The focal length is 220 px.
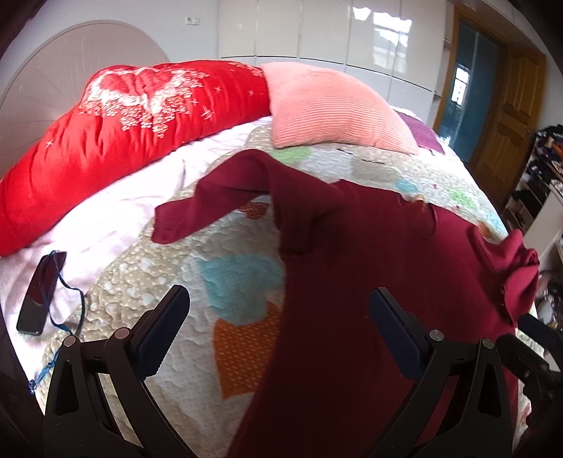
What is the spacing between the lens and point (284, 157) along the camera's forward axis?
1.399 feet

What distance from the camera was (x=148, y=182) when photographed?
0.361 metres

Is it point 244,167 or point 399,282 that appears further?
point 244,167

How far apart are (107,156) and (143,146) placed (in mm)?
80

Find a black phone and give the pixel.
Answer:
[40, 292]

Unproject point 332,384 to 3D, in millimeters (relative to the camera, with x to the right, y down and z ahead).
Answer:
(45, 128, 143)

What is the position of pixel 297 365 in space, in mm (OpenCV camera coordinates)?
(16, 113, 156)

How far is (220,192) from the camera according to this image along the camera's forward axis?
28.9cm

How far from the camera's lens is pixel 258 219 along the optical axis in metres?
0.299

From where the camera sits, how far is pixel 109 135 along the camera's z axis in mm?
273

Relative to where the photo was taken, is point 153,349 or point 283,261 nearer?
point 153,349

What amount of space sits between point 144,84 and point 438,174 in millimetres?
765

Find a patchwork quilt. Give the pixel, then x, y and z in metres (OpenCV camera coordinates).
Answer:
(158, 282), at (-0.133, 0.057, 0.211)

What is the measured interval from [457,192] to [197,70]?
746 mm

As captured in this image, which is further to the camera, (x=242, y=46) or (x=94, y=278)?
(x=242, y=46)

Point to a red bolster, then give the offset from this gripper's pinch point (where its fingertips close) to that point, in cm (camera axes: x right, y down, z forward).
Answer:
[123, 134], offset (-28.3, -21.1, 16.3)

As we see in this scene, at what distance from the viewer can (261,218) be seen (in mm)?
301

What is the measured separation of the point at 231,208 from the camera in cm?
30.4

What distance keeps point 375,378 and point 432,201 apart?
0.364m

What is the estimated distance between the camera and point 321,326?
7.20 inches

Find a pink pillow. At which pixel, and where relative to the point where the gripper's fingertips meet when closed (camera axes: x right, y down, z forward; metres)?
(331,109), offset (0.118, -0.302, 0.285)
